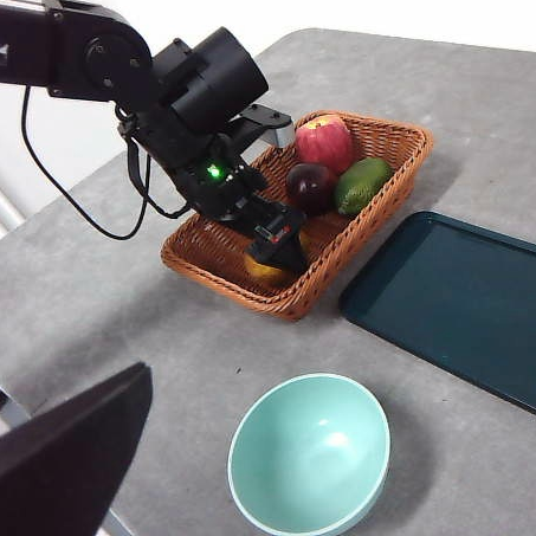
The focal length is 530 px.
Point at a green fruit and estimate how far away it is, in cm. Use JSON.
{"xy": [363, 180], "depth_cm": 57.5}
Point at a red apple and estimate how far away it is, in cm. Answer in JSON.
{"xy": [323, 139], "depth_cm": 61.9}
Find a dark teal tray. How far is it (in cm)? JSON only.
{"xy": [486, 304], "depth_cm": 49.6}
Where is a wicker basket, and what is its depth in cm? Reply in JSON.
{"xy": [202, 251], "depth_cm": 59.9}
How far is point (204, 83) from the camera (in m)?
0.417
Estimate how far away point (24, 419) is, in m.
0.536
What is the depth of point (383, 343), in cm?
49.6
